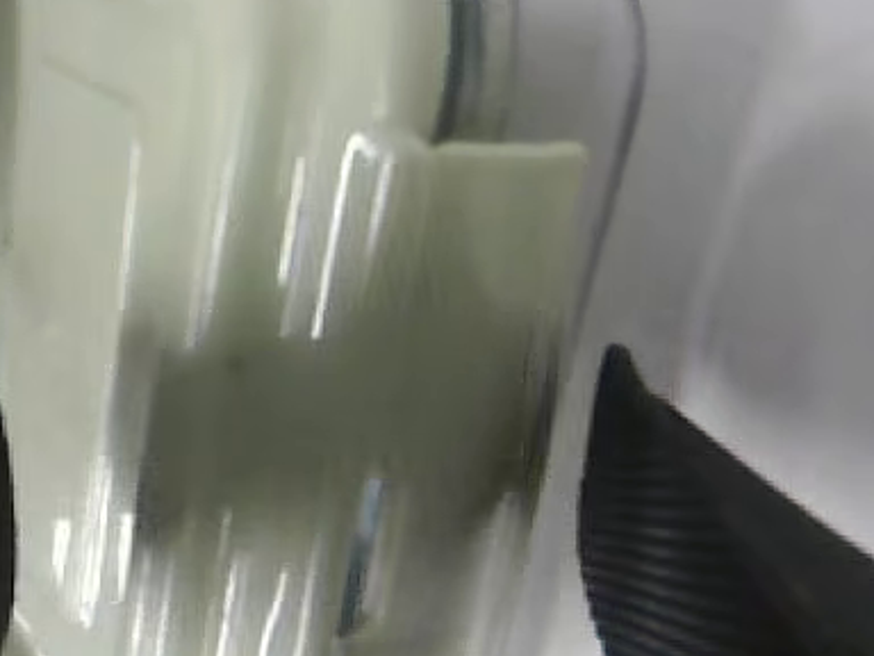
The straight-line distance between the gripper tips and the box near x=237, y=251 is 2.7 cm.
